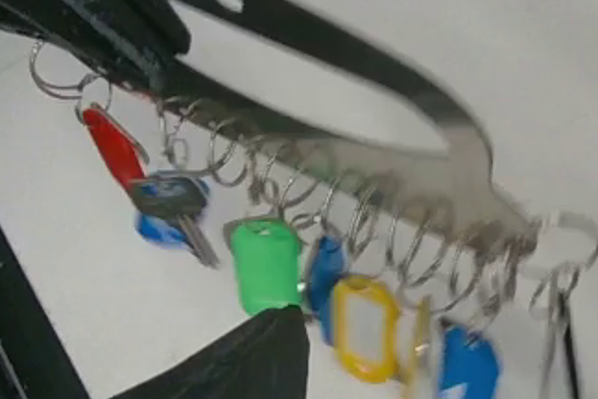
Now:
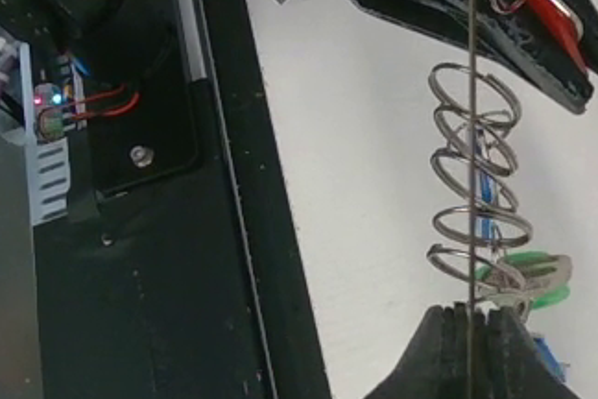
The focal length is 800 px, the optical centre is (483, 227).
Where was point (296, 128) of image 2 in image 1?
[21, 208]
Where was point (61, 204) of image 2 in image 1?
out of view
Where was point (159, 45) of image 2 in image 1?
out of view
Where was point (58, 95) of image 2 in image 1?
out of view
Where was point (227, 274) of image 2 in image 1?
out of view
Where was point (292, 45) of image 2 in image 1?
out of view
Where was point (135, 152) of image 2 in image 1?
out of view
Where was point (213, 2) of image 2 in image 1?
out of view
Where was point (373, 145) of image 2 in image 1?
[112, 197]
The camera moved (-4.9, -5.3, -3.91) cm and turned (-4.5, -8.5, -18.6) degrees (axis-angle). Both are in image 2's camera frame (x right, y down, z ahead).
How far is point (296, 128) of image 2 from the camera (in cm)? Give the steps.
Same point in image 1: (21, 208)
Lens distortion: small
Without the rotation = (21, 208) rotated by (4.5, 8.5, 18.6) degrees = (199, 29)
Shift in y = 29 − 128 = -99 px
Pixels from centre = 29 − 227 = -198 px
Depth = (focal length × move down − pixels from centre × move ahead) ÷ shift = (800 × (-5.3) − (-198) × (-3.91)) ÷ (-99) = (-4240 − 774.18) ÷ (-99) = -5014.18 ÷ (-99) = 50.6 cm
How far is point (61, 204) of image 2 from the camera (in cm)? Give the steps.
Same point in image 1: out of view, so can't triangulate
Depth ≈ 50.1 cm
